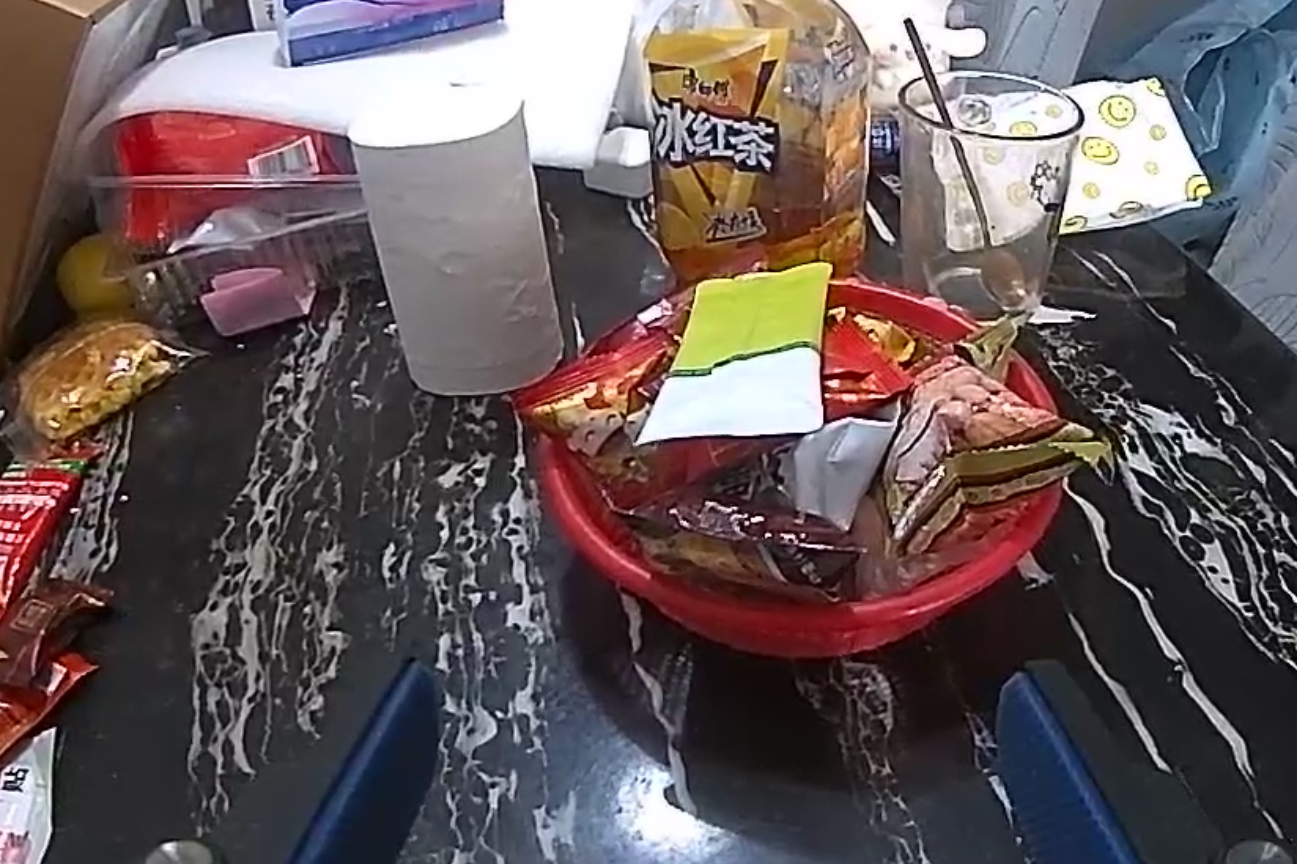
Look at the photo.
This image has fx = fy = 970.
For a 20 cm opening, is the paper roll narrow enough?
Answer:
yes
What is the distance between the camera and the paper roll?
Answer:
36.6 cm
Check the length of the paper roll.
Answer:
14.2 cm
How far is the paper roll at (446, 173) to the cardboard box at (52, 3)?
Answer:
22.9 cm
